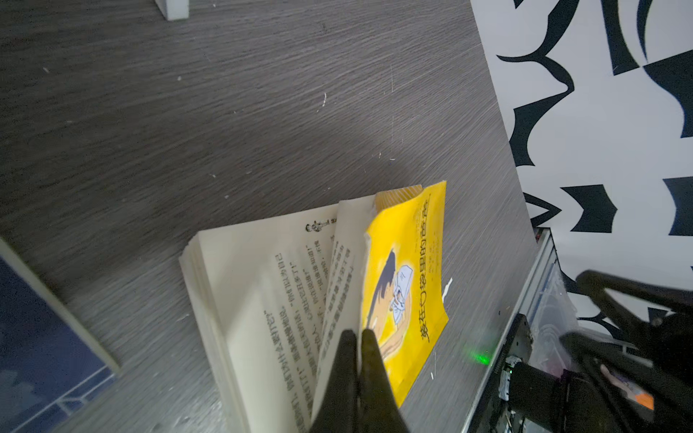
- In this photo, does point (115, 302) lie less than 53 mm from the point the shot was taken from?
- no
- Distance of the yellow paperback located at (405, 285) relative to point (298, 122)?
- 142 mm
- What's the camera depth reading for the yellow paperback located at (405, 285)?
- 170 mm
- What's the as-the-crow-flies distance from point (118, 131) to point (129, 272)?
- 72 mm
